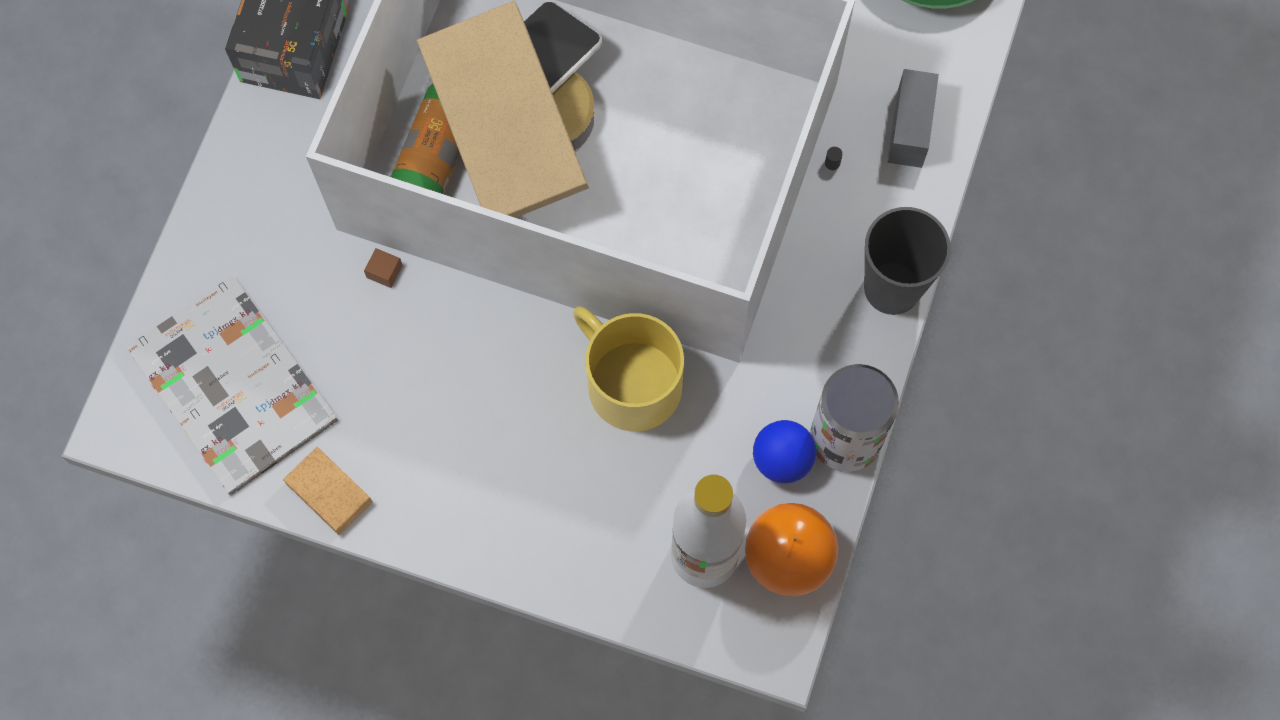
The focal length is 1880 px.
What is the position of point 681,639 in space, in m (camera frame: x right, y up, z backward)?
(0.037, -0.246, -1.657)

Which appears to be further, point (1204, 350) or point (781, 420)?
point (1204, 350)

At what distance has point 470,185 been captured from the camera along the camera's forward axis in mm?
1786

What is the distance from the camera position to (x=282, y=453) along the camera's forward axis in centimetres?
169.7

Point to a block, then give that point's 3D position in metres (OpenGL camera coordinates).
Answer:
[383, 268], at (-0.237, 0.085, -1.742)

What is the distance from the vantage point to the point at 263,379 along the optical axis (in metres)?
1.72

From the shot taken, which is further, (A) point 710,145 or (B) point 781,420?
(A) point 710,145

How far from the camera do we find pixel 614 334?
1698mm

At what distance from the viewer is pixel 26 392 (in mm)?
2542

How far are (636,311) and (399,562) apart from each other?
0.31 metres

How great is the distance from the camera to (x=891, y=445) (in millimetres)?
2517

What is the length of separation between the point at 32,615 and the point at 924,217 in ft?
4.53

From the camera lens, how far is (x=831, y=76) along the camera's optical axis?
1.69m

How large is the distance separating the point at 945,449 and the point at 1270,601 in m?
0.46

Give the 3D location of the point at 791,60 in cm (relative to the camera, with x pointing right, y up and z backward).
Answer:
(14.4, 28.6, -179.5)

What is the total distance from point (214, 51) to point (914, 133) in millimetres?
1299

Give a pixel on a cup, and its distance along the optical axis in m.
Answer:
(903,258), 1.748 m

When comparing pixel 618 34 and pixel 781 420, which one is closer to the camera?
pixel 781 420

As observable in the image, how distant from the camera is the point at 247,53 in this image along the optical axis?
1.75 metres
